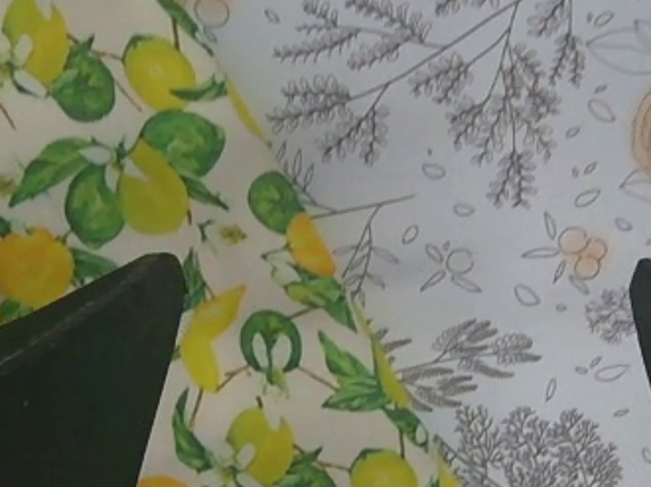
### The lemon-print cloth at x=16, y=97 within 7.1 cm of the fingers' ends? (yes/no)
No

